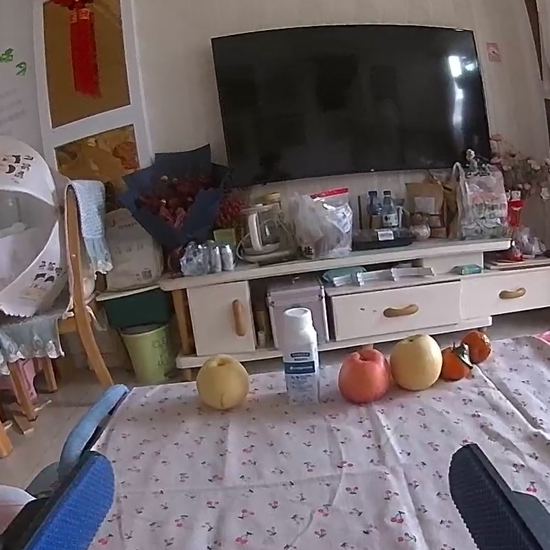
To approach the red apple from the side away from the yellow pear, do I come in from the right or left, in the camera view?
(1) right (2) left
(1)

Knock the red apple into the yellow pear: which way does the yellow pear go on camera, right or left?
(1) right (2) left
(2)

